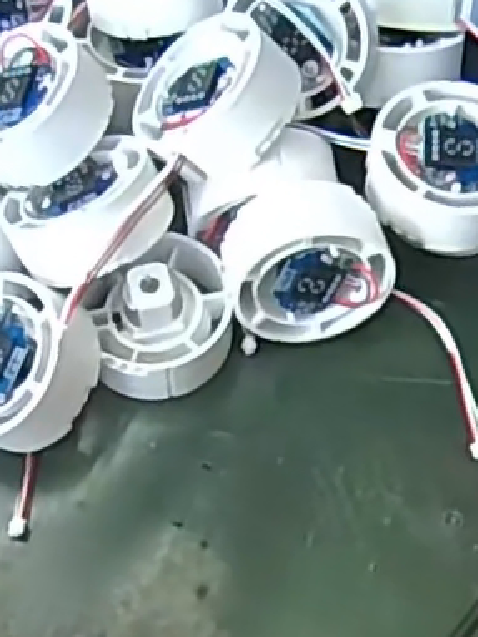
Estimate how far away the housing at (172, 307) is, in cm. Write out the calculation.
Edges: (169, 232), (169, 400)
Real size ≈ 5.7 cm
Size in pixels = 400 - 232 = 168 px
Focal length ≈ 990 px
Depth = focal length × real size / size in pixels = 990 × 5.7 / 168 = 33.6 cm
